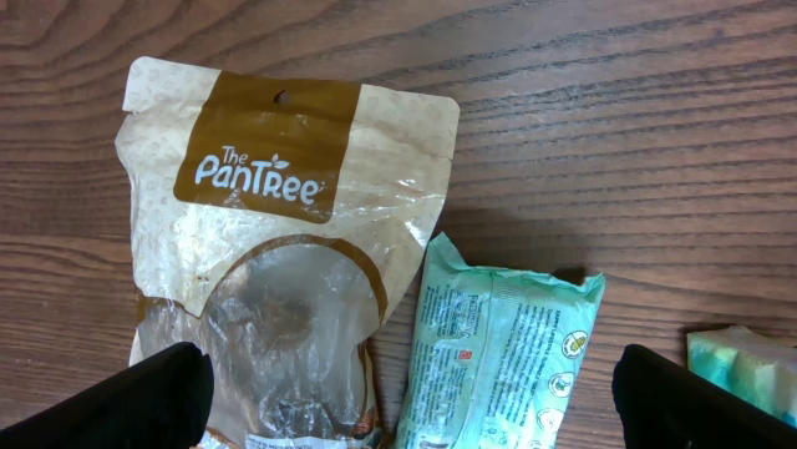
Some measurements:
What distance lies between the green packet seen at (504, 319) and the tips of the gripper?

8.5 centimeters.

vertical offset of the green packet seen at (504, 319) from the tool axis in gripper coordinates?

3.7 centimeters down.

